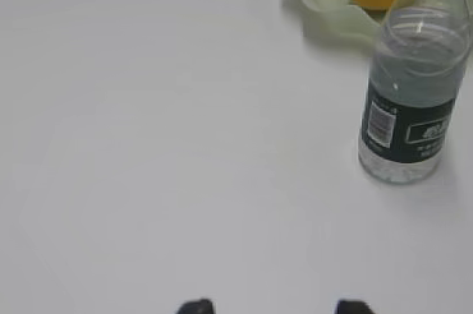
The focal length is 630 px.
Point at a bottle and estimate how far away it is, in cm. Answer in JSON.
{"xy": [425, 44], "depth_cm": 36.9}
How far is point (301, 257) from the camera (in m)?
0.413
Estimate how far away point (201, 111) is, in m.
0.508
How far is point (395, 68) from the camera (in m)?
0.385
